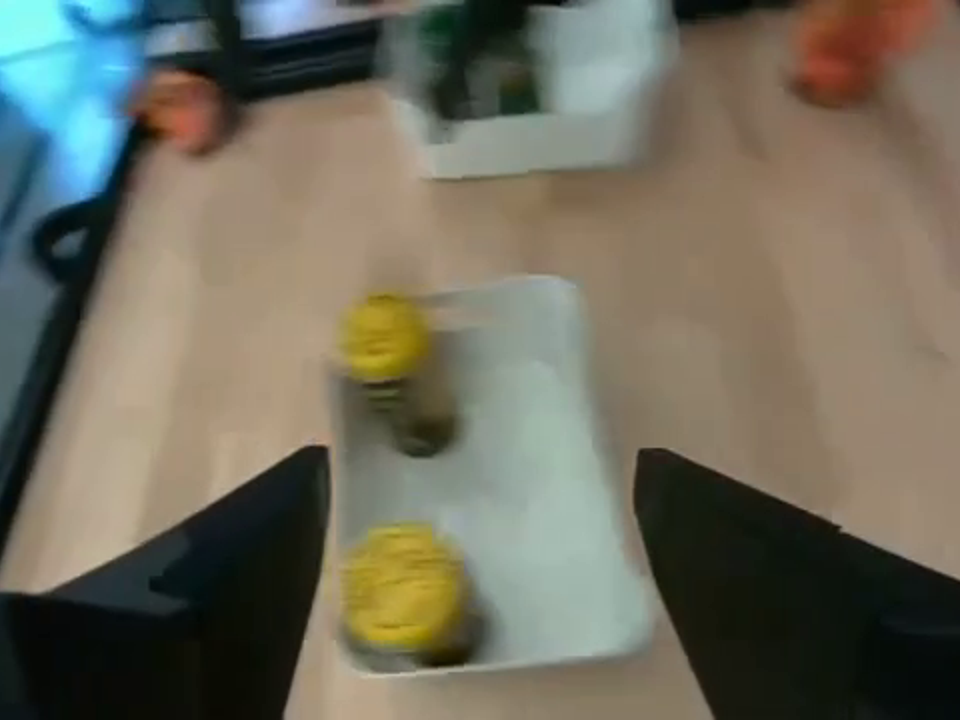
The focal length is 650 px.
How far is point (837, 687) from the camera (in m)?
0.06
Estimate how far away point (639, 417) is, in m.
0.39
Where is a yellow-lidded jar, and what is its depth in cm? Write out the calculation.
Position in the image: (389, 339)
Edge pixels: (365, 392), (437, 356)
Apparent size = √((437 − 365)² + (392 − 356)²) = 80 px
True size ≈ 4.2 cm
Depth = focal length × true size / apparent size = 650 × 4.2 / 80 = 34.1 cm
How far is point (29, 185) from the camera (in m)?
2.15
